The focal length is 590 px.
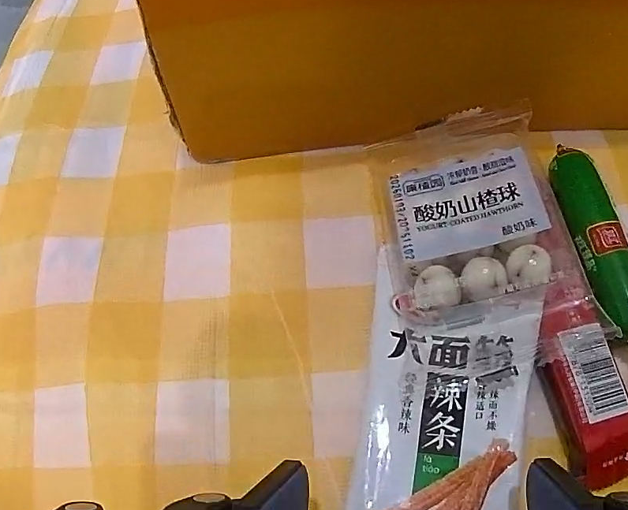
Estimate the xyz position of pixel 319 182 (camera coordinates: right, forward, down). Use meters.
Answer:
(0.002, 0.246, -0.030)

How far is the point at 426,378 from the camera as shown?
189 millimetres

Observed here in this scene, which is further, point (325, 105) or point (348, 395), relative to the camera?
point (325, 105)

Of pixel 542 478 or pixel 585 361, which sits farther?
pixel 585 361

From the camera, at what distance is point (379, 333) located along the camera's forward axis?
203mm

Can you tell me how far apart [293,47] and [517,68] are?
3.45 inches

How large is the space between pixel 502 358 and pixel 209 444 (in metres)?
0.106

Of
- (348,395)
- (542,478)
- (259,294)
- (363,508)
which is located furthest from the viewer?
(259,294)

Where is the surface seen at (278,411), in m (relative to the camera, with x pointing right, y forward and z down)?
(-0.013, 0.202, 0.054)

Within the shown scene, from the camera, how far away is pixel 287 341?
0.704ft

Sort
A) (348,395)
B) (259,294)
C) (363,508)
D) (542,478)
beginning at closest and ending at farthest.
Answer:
(542,478) → (363,508) → (348,395) → (259,294)

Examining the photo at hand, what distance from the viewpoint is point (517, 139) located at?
0.220m

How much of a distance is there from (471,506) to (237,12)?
177 millimetres

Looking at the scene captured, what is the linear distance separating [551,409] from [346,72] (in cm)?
14.5

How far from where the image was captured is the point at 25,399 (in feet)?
0.691

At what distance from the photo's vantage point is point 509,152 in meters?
0.213

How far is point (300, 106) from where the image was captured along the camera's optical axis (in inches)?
9.01

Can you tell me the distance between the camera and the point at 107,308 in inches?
8.82

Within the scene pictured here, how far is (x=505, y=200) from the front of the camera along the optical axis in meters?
0.201

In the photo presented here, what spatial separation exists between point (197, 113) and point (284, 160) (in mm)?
46

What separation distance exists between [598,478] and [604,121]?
0.163 meters

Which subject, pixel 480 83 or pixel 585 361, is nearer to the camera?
pixel 585 361

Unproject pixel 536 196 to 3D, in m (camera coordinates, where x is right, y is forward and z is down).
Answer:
(0.078, 0.197, -0.022)
